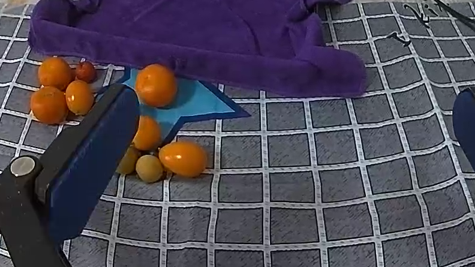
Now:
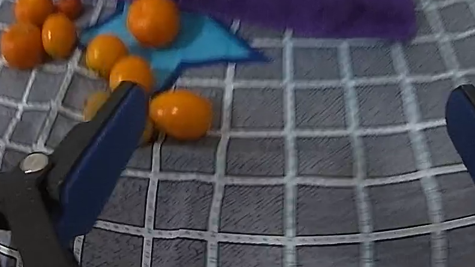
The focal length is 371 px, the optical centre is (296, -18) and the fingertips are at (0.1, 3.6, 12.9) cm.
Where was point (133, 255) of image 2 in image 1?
[152, 263]
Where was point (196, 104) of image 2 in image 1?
[194, 149]
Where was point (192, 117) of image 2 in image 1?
[191, 159]
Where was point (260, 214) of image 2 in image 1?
[244, 229]
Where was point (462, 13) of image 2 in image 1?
[409, 69]
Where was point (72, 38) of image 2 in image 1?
[90, 99]
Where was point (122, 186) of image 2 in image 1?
[141, 213]
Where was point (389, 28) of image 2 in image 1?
[342, 88]
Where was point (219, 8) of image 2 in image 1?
[207, 75]
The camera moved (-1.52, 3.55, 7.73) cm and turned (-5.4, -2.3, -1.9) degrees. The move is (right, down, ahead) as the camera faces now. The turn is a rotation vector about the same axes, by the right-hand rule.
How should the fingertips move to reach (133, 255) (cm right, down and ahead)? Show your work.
Same point in image 1: (152, 263)
Lens distortion: too large to triangulate
Depth ≈ 15.2 cm
Right of the camera ≈ -9.2 cm
Down from the camera ≈ 15.5 cm
From the fingertips = (right, down, depth) - fingertips = (-9.2, 15.5, 15.2) - (0.1, 3.6, 12.9) = (-9.3, 11.9, 2.3) cm
Would closing now pinch that exact spot? no
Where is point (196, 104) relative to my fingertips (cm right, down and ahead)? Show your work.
Same point in image 1: (194, 149)
Lens distortion: too large to triangulate
Depth ≈ 21.2 cm
Right of the camera ≈ -6.1 cm
Down from the camera ≈ 7.4 cm
From the fingertips = (right, down, depth) - fingertips = (-6.1, 7.4, 21.2) - (0.1, 3.6, 12.9) = (-6.2, 3.8, 8.3) cm
Would closing now pinch that exact spot? no
